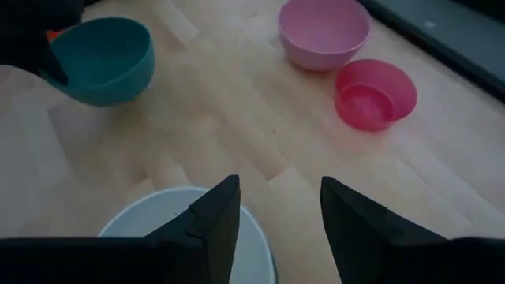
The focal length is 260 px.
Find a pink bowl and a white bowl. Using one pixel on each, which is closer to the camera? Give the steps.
Pink bowl: pixel (323, 24), depth ≈ 46.4 cm
White bowl: pixel (156, 208), depth ≈ 26.3 cm
Compare the depths: 26.3 < 46.4
Closer: white bowl
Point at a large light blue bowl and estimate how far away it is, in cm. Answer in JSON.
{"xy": [104, 51], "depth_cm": 44.4}
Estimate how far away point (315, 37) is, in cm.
46.9
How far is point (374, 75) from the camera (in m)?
0.418
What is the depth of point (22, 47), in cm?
30.7
